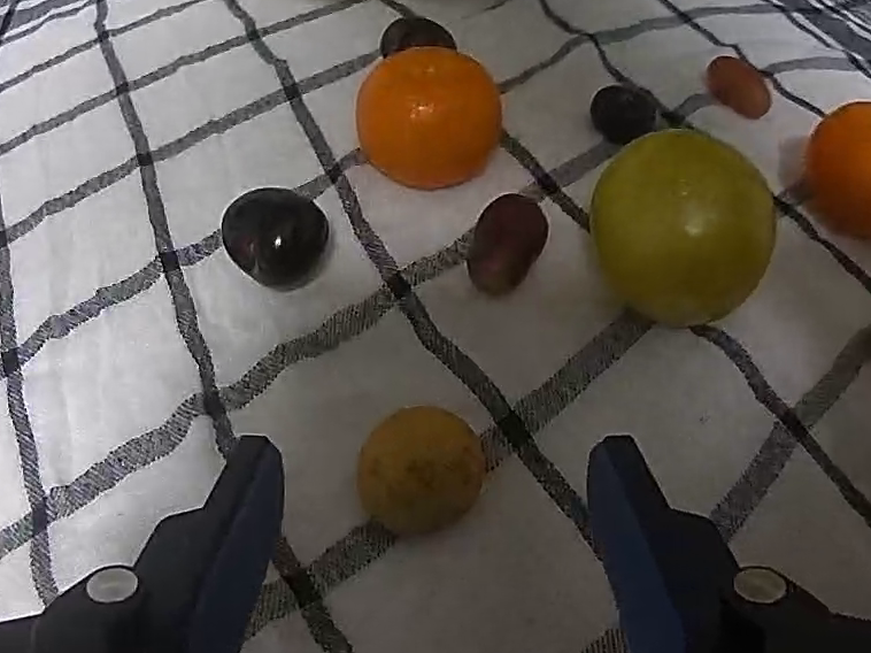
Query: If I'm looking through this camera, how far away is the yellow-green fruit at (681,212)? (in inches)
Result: about 6.1in
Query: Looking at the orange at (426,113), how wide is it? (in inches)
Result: about 1.7in
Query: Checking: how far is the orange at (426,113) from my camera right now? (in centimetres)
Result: about 19.7cm
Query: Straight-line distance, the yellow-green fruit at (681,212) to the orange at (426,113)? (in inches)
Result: about 3.1in
